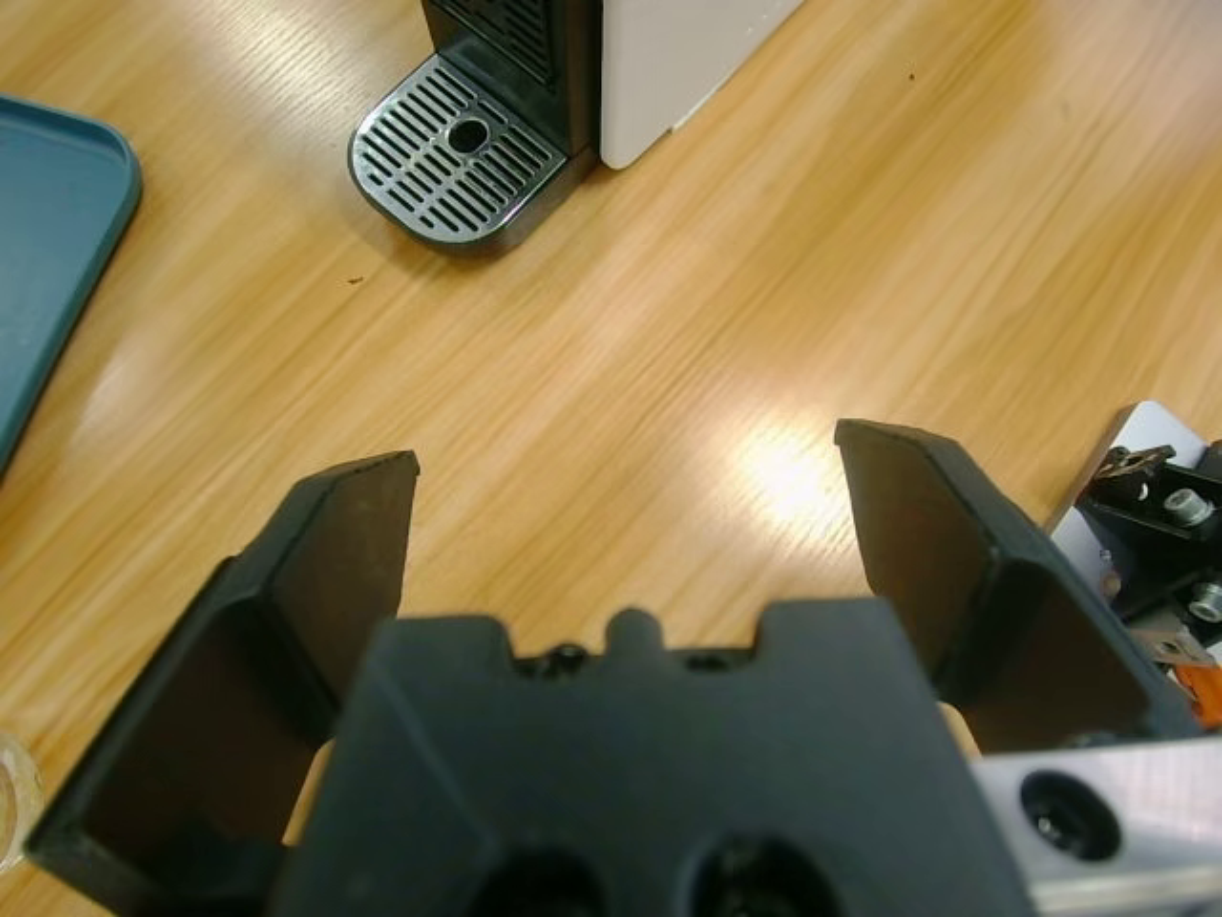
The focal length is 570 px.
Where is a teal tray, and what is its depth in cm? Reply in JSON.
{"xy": [69, 172], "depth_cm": 26.8}
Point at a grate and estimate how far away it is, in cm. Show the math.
Location: (447, 161)
Opposite edges: (383, 102), (511, 216)
Size in pixels = sqrt((511 - 383)**2 + (216 - 102)**2) = 171 px
Physical size ~ 8.1 cm
Distance from the camera = focal length * physical size / size in pixels = 570 * 8.1 / 171 = 27.0 cm
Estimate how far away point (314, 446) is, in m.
0.259
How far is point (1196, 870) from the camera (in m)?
0.041
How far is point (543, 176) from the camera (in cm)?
25.7
